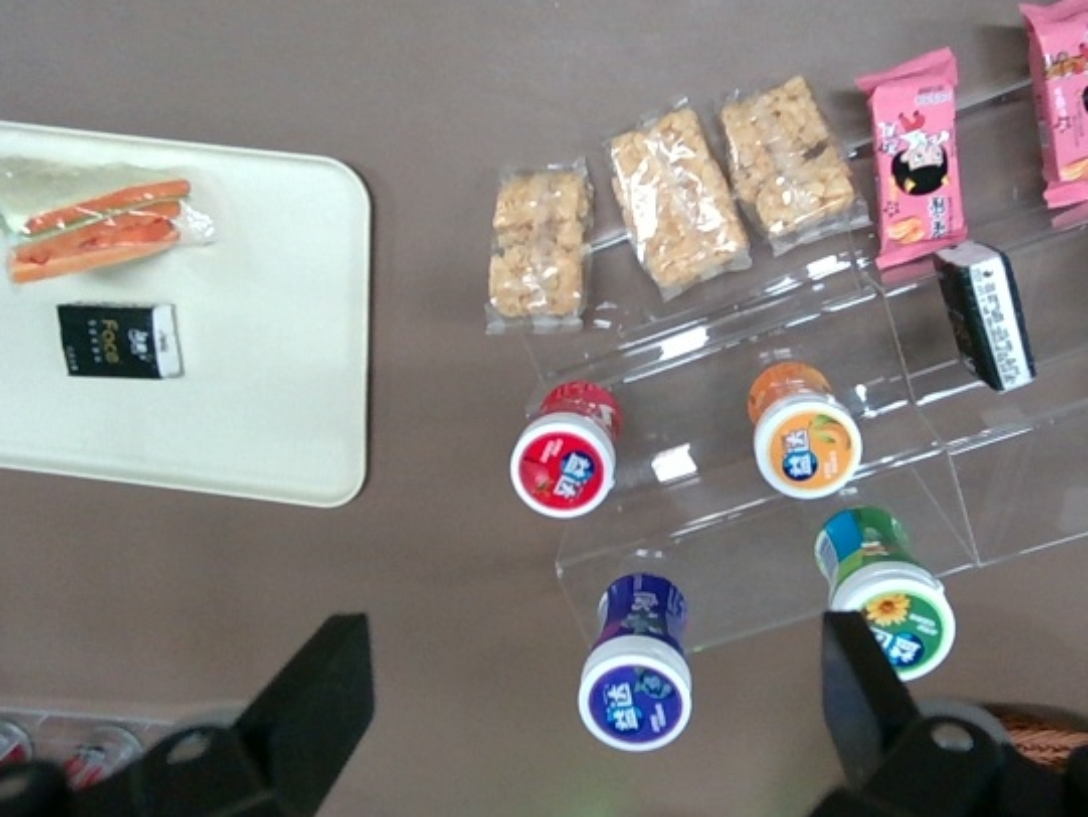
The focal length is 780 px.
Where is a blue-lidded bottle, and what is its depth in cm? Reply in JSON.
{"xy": [638, 663], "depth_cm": 36.6}
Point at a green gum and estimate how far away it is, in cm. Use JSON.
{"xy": [889, 594], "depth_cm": 35.4}
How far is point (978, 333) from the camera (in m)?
0.413
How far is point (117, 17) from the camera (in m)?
0.525
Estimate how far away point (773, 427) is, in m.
0.399
